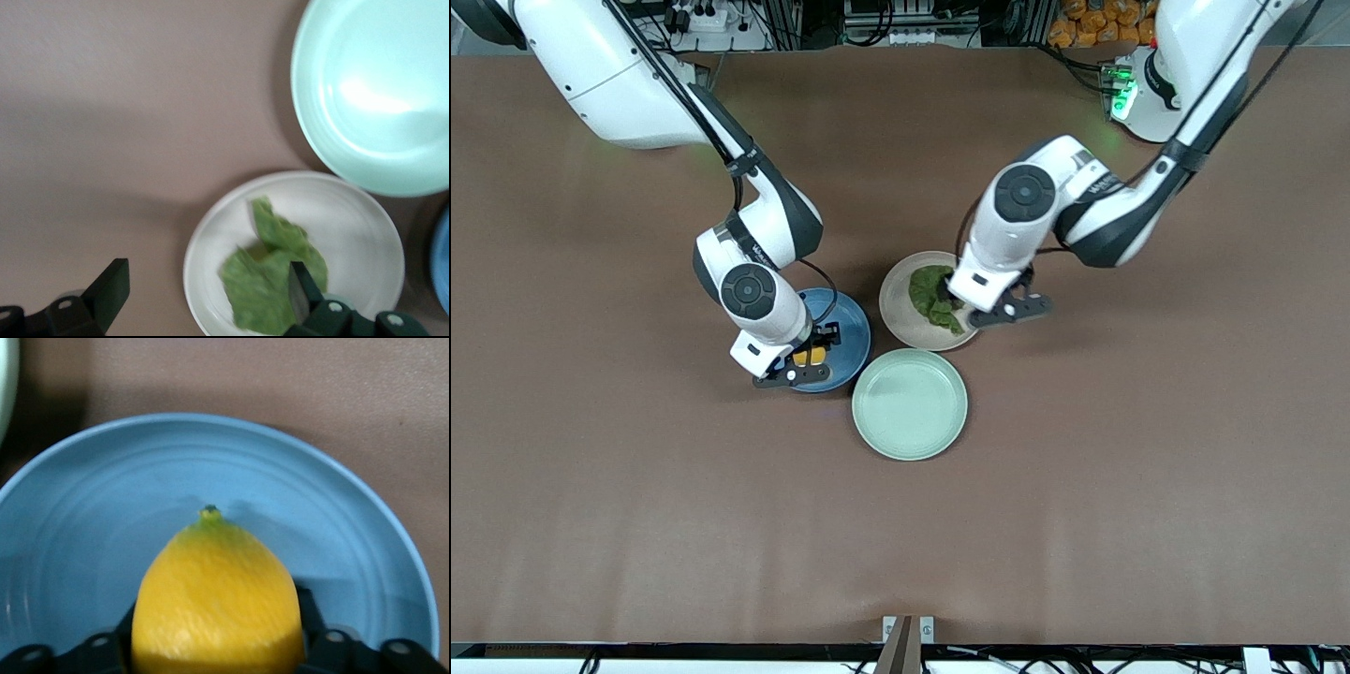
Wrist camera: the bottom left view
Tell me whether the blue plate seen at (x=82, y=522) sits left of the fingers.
Yes
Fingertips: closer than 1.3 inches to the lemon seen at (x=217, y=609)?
No
